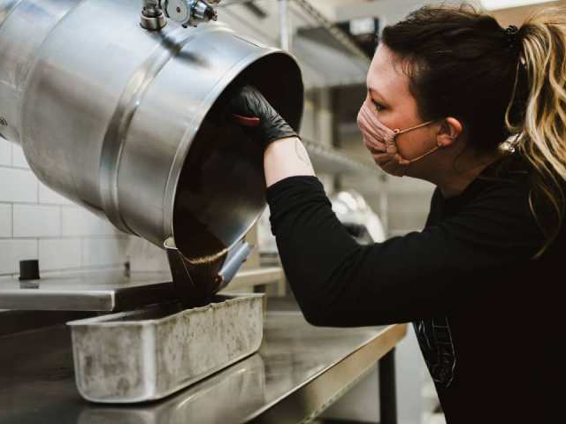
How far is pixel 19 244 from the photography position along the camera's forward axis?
160 cm

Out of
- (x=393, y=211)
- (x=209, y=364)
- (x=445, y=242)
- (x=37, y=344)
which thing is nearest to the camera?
(x=445, y=242)

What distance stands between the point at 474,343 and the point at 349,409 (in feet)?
4.99

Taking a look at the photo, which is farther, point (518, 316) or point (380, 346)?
point (380, 346)

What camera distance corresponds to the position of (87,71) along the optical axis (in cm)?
89

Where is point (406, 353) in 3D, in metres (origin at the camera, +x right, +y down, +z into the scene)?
(0.51, 0.58, 2.40)

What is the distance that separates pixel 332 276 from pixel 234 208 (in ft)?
1.17

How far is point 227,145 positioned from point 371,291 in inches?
17.7

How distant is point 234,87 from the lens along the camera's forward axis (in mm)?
959

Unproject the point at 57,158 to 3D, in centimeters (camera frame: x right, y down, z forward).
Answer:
(-36, -9, 95)

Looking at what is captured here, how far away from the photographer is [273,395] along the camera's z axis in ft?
3.12

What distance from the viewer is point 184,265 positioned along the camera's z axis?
0.95 meters

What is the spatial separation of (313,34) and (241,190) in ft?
8.28

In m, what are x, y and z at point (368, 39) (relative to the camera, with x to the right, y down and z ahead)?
(0.49, -0.99, 3.34)

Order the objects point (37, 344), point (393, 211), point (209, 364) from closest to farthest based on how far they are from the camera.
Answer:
point (209, 364) → point (37, 344) → point (393, 211)

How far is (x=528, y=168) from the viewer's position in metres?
0.90

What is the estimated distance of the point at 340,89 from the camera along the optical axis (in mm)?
4522

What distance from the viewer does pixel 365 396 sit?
93.8 inches

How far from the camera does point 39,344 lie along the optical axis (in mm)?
1375

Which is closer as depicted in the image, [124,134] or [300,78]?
[124,134]

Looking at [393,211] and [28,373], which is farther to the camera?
[393,211]

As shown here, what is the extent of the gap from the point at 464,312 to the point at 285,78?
1.78 ft

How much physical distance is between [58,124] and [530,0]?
303 centimetres
